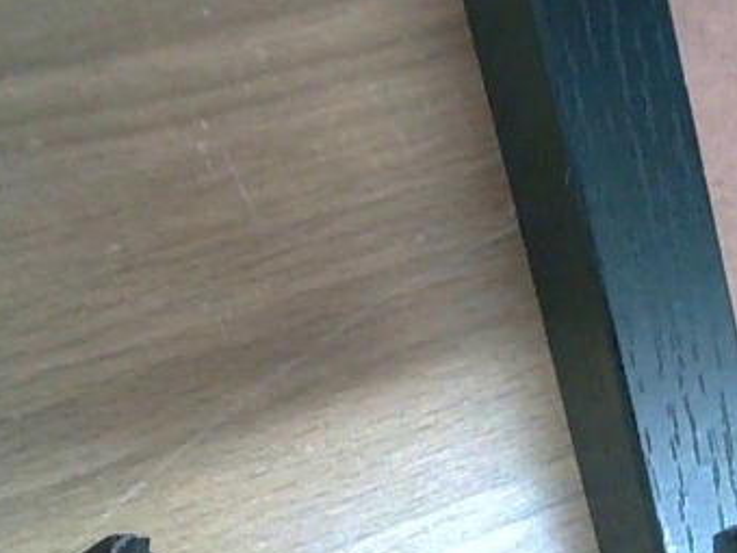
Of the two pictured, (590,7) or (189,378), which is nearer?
(590,7)

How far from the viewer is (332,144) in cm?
12.4

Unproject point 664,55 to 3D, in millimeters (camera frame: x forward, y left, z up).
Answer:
(105, -37, 28)

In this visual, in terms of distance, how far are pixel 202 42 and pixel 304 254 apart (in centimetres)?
3.3

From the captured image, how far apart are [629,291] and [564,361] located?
2.3 cm

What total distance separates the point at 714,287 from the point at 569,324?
0.070 feet

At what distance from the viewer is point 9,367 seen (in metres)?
0.12

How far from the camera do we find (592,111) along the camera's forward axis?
4.09 inches

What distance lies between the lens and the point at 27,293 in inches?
4.70

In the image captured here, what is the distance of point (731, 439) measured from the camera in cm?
11.3

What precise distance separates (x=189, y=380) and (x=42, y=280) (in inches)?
0.96

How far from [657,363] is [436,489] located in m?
0.04

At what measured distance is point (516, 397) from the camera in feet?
0.44

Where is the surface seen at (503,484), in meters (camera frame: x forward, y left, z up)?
(0.135, -0.022, -0.033)

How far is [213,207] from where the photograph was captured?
0.12 meters

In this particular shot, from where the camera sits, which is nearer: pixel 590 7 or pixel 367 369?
pixel 590 7

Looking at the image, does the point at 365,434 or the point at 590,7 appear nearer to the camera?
the point at 590,7

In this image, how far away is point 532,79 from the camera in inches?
4.23

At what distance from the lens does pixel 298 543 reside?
0.427 feet

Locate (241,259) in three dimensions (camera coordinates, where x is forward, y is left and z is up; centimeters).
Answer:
(12.4, 1.8, 0.2)
